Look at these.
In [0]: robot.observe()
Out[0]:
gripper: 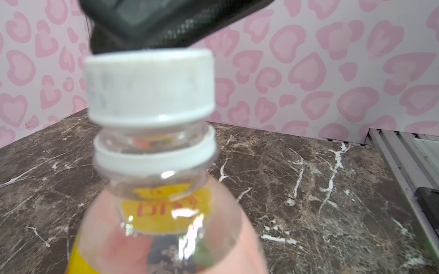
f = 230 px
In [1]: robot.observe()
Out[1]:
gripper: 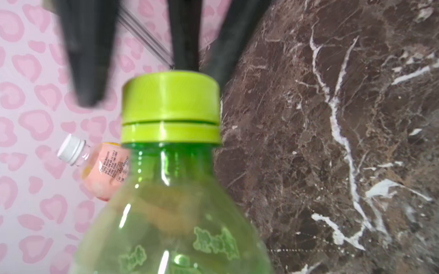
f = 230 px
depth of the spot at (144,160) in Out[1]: 0.058 meters.
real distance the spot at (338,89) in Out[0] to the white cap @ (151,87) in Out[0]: 0.602 meters.
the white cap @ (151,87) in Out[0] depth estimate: 0.042 meters.
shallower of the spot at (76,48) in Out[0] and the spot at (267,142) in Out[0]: The spot at (267,142) in Out[0].
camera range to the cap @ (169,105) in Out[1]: 0.056 meters.
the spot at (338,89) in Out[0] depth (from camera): 0.575 meters.
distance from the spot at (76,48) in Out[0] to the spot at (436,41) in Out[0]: 0.793 meters.
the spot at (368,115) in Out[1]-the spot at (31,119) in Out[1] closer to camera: The spot at (368,115) in Out[1].
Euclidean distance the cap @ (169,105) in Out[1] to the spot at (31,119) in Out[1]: 0.591 meters.
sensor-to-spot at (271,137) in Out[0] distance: 0.521 meters.
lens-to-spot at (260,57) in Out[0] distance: 0.593 meters.
